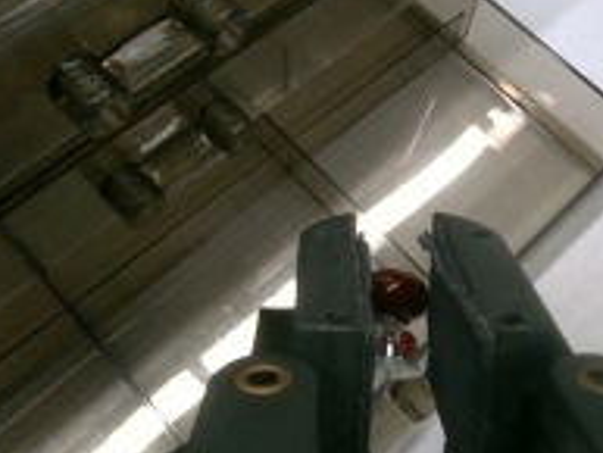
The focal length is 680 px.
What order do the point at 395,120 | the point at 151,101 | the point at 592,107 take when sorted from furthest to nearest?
the point at 395,120 → the point at 592,107 → the point at 151,101

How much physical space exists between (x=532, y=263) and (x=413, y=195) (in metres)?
0.040

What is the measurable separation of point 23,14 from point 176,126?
4.4 centimetres

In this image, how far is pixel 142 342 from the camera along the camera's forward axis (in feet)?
0.588

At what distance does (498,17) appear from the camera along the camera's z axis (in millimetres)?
198

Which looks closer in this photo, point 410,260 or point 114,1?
point 114,1

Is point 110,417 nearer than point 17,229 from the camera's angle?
No

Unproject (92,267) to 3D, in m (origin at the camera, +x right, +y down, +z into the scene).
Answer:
(-0.056, 0.011, 0.185)

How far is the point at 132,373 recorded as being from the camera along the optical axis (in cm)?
17.6

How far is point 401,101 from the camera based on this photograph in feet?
0.706

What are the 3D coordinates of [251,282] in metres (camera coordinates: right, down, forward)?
(-0.014, 0.015, 0.187)

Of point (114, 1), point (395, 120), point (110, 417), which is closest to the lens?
point (114, 1)

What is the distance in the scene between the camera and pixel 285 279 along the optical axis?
0.617ft

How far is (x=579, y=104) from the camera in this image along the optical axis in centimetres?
19.6

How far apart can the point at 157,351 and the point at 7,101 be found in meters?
0.087

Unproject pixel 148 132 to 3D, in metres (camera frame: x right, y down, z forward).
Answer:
(-0.031, -0.019, 0.139)

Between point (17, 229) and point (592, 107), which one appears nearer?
point (17, 229)

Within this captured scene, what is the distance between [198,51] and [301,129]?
0.082 m

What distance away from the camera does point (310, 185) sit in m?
0.199

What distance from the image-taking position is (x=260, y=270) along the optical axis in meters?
0.189

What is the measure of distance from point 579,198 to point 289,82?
9.1 cm

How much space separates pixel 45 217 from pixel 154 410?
0.063 metres

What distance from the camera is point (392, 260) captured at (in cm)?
19.1
